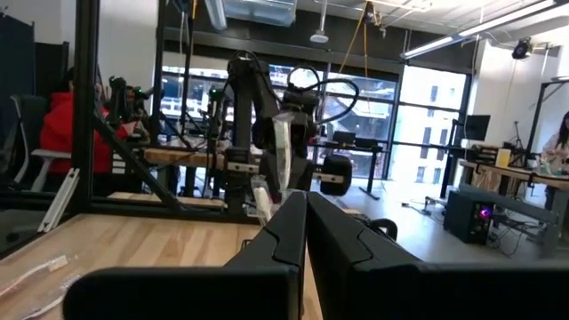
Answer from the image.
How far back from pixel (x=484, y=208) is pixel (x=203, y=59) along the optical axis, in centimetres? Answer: The range offset of pixel (x=203, y=59) beyond pixel (x=484, y=208) is 139 centimetres.
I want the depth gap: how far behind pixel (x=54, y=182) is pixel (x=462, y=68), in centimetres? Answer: Measured from the camera, pixel (x=462, y=68) sits behind pixel (x=54, y=182) by 288 centimetres.
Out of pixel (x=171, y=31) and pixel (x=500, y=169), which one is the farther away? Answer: In terms of distance to the camera, between pixel (x=171, y=31) and pixel (x=500, y=169) the larger belongs to pixel (x=171, y=31).
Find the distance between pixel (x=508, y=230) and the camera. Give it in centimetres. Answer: Pixel (x=508, y=230) lies at roughly 293 centimetres from the camera.
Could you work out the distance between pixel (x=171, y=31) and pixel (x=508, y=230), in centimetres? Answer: Taking depth into account, pixel (x=171, y=31) and pixel (x=508, y=230) are 453 centimetres apart.
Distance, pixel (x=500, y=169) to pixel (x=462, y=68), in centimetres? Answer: The direct distance between pixel (x=500, y=169) and pixel (x=462, y=68) works out to 248 centimetres.
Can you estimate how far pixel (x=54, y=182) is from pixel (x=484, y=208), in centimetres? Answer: A string stretched from pixel (x=484, y=208) to pixel (x=54, y=182) would measure 366 centimetres.
